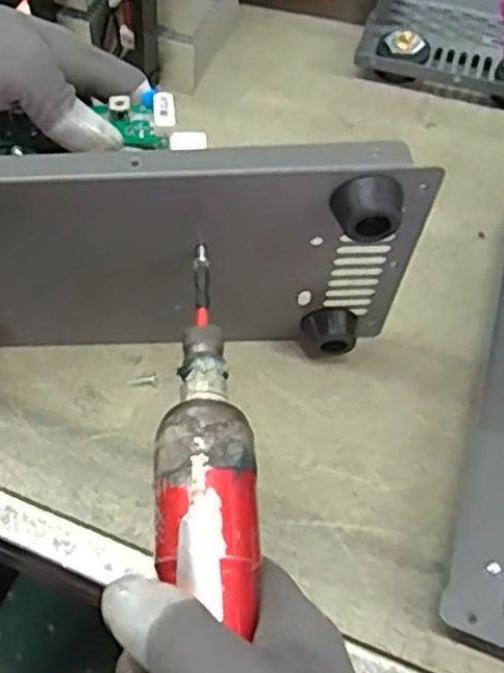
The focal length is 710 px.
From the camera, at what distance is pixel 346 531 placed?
15.25 inches

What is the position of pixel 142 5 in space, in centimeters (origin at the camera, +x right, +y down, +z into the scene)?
(-7.6, -22.7, 46.0)

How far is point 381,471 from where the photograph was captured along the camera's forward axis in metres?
0.405

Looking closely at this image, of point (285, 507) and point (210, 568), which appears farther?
point (285, 507)

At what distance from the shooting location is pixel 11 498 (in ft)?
1.235

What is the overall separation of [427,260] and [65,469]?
0.258 metres

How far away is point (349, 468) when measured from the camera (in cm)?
40.4

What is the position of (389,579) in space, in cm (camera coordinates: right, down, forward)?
(6.4, 11.7, 37.8)

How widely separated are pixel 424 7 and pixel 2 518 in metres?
0.512

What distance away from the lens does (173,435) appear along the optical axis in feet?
0.949

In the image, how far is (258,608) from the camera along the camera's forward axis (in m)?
0.270

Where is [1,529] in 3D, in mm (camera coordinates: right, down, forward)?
(-132, 100, 368)

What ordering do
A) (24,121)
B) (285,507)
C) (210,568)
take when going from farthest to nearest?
(285,507), (24,121), (210,568)

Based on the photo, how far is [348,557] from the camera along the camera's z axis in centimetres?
38.1

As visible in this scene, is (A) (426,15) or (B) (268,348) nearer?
(B) (268,348)

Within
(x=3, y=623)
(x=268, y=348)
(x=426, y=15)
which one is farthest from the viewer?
(x=3, y=623)

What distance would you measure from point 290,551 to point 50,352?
17.6 centimetres

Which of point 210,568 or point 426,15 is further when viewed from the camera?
point 426,15

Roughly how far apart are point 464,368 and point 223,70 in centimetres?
28.9

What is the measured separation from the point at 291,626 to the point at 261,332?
0.650 feet

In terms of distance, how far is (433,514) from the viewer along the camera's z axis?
1.296 feet

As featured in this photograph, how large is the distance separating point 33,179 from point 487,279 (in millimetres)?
297

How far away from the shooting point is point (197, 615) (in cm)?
24.3
